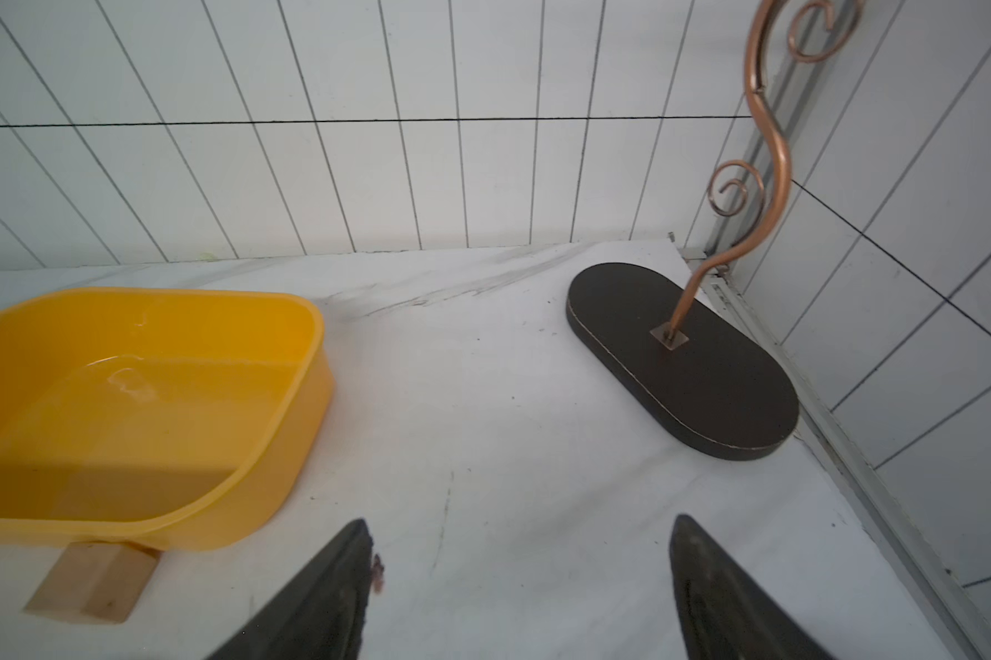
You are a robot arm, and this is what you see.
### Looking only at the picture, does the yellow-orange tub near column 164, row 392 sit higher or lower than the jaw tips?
Higher.

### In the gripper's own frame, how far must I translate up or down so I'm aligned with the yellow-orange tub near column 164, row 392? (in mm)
Down by 89 mm.

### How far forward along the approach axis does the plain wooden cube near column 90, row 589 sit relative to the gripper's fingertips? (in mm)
49 mm.

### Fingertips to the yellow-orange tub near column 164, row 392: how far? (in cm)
34.5 cm.

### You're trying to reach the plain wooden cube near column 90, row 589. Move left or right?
Left.

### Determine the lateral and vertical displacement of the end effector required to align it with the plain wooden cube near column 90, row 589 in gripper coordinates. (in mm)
Left by 218 mm, down by 108 mm.

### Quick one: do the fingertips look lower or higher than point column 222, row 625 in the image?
Higher.

